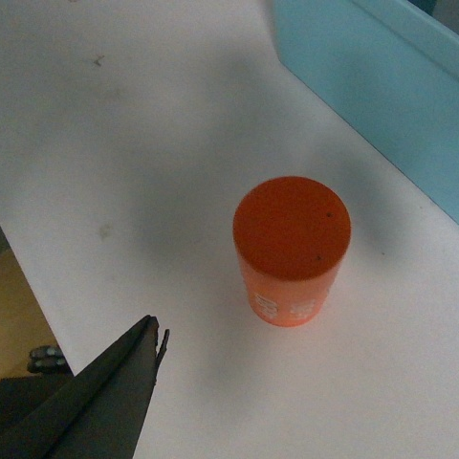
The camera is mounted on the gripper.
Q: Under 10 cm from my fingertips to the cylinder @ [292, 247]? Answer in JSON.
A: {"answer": true}
